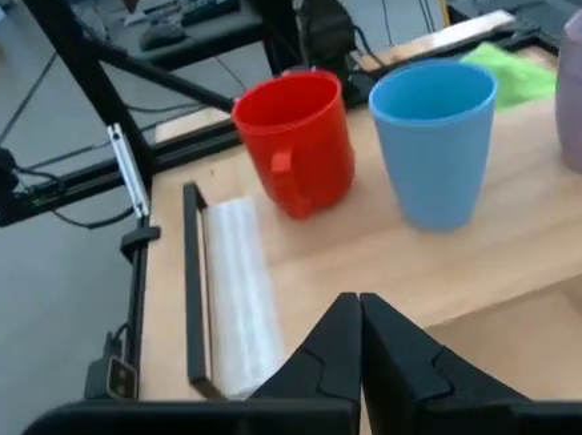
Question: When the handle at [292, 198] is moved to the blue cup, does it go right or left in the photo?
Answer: right

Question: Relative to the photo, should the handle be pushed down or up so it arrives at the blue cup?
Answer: up

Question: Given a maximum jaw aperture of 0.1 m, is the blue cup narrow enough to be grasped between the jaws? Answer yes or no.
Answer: yes

